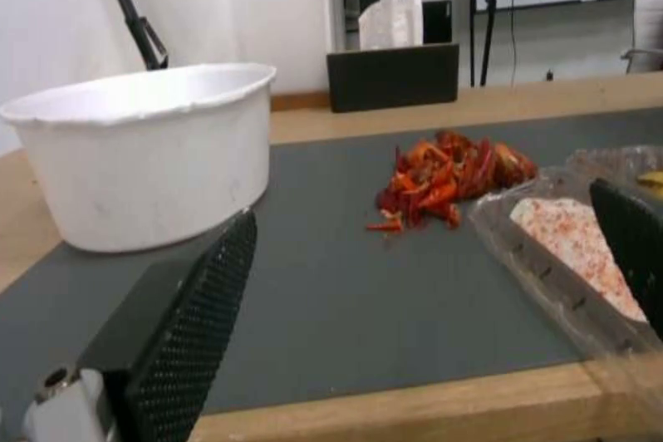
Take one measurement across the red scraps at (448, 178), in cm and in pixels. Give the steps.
Physical size ≈ 13.3 cm
Edges: (388, 184), (536, 171)
Size in the image = √((536 - 388)² + (184 - 171)²) = 149 px
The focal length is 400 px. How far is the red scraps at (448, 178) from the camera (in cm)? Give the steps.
Depth = focal length · physical size / size in the image = 400 · 13.3 / 149 = 35.7 cm
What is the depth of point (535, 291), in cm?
22.4
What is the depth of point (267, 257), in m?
0.293
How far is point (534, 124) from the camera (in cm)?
55.7
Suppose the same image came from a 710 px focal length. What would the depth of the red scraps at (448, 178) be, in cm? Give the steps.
Depth = focal length · physical size / size in the image = 710 · 13.3 / 149 = 63.4 cm
